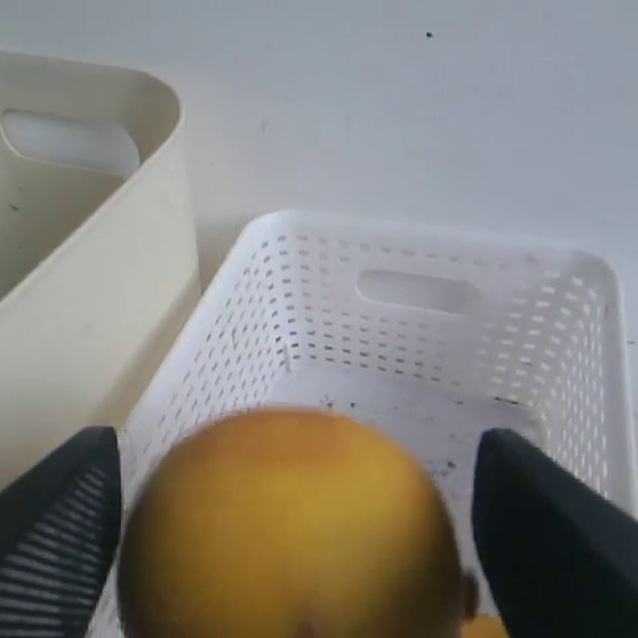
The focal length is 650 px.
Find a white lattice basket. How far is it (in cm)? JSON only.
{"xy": [440, 338], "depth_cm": 29.2}
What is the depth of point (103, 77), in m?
0.27
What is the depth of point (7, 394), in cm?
17.3
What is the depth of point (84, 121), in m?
0.29
